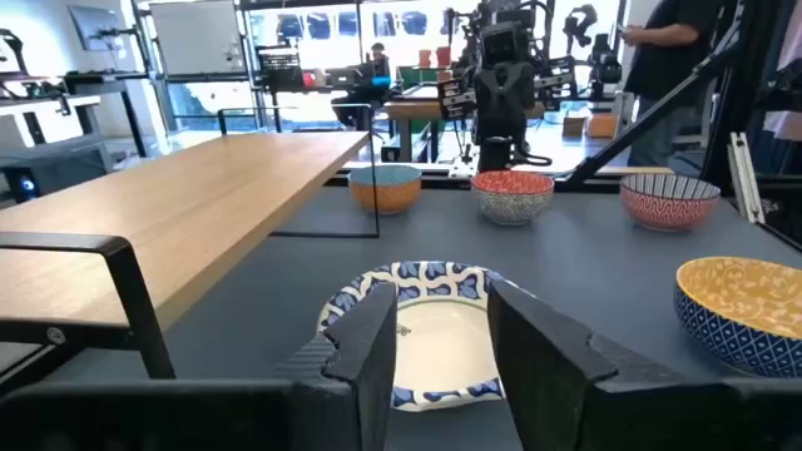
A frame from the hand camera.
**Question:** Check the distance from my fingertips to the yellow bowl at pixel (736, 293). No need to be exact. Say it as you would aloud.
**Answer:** Three hundred ninety-five millimetres.

